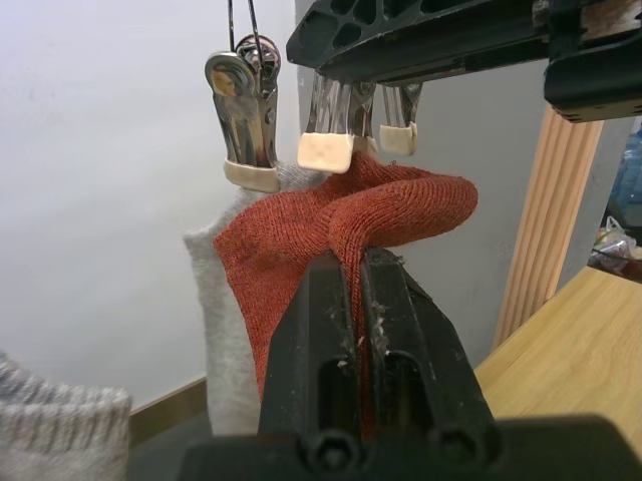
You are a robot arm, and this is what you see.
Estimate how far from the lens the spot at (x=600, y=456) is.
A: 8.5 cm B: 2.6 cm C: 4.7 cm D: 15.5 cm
C

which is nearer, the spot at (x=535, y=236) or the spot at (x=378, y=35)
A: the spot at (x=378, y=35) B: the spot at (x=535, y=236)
A

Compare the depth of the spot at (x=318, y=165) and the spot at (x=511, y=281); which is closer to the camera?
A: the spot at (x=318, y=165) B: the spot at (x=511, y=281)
A

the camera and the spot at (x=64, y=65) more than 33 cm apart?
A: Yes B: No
A

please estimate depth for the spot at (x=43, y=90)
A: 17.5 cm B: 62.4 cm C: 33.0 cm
B

